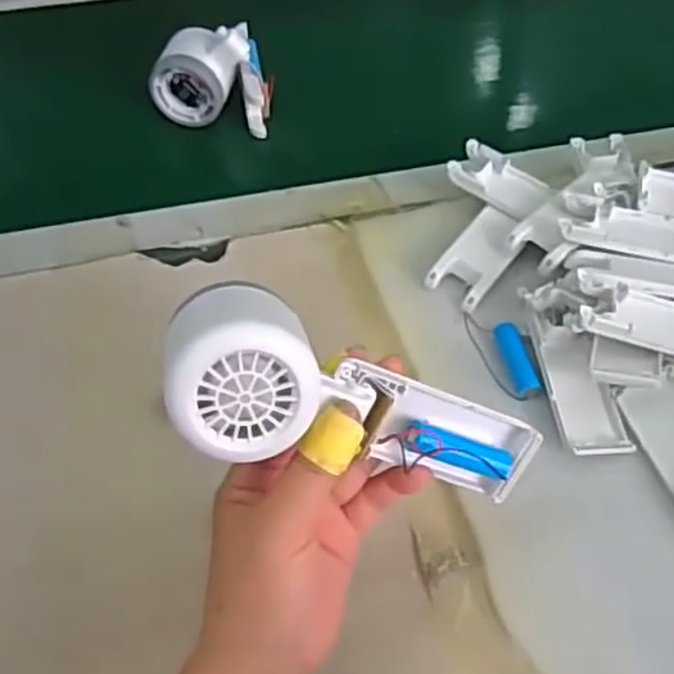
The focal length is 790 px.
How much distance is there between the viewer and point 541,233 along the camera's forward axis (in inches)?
20.66

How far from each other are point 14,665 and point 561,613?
0.28 metres

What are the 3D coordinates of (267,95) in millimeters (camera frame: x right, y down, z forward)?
(-55, -190, 632)

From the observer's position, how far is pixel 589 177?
55.9 cm

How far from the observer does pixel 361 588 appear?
1.338 ft

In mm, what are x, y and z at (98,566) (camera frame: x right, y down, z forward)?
(-134, 129, 432)

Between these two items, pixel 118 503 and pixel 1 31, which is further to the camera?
pixel 1 31

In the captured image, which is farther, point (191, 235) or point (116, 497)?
point (191, 235)

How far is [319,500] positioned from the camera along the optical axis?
0.31 meters

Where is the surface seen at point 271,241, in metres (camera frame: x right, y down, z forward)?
(-0.046, -0.066, 0.552)

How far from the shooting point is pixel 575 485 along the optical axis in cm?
44.1

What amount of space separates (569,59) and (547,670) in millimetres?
727

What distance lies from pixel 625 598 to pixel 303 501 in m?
0.20

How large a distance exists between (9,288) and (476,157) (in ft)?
1.10

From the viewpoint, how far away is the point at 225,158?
0.68 metres

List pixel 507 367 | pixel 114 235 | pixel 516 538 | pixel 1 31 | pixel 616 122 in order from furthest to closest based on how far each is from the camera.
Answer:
1. pixel 1 31
2. pixel 616 122
3. pixel 114 235
4. pixel 507 367
5. pixel 516 538

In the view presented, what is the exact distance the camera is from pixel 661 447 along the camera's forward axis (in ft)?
1.48

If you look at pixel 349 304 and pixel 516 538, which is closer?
pixel 516 538

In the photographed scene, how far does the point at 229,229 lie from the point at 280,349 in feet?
0.96

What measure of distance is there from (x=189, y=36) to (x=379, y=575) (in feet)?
1.39

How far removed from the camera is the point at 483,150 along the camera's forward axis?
0.56m

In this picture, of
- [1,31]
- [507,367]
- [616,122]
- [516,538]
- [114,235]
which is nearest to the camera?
[516,538]

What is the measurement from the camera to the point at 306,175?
0.67 meters
